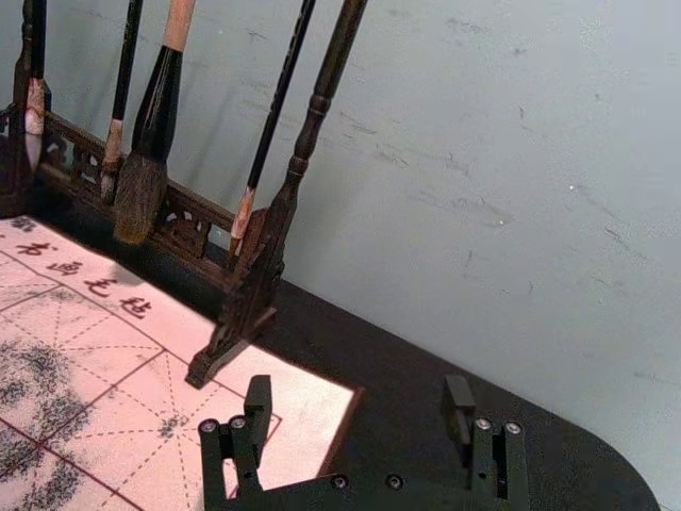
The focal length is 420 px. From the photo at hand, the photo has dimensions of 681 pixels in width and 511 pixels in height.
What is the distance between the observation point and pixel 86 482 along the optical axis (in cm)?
21.3

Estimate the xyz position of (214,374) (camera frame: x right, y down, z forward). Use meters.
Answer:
(-0.089, 0.085, 0.301)

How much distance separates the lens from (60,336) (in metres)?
0.282

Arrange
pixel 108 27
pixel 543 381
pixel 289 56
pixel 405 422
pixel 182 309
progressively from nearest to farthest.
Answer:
pixel 289 56 → pixel 405 422 → pixel 182 309 → pixel 543 381 → pixel 108 27

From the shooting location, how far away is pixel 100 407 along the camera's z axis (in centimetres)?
25.0

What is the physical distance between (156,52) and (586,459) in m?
0.554

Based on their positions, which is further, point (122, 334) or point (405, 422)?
point (405, 422)

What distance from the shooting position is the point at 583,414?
0.398m

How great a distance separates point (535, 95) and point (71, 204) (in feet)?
1.459

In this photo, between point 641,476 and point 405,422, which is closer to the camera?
point 405,422

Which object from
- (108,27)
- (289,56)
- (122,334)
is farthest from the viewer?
(108,27)

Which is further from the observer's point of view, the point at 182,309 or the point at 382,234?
the point at 382,234

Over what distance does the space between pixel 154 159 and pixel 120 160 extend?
0.169ft

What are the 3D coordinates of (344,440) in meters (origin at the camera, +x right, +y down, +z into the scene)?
(0.004, 0.129, 0.291)

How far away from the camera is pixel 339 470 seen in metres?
0.271

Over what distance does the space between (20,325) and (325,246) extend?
0.255 meters

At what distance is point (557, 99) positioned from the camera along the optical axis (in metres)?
0.331

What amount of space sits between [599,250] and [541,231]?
50 millimetres

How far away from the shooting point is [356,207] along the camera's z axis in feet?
1.326

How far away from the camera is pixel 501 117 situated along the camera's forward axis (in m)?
0.346

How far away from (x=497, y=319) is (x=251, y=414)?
31.0 centimetres

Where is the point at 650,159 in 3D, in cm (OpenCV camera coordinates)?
(24.4, -7.5, 32.4)

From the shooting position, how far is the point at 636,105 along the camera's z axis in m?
0.317
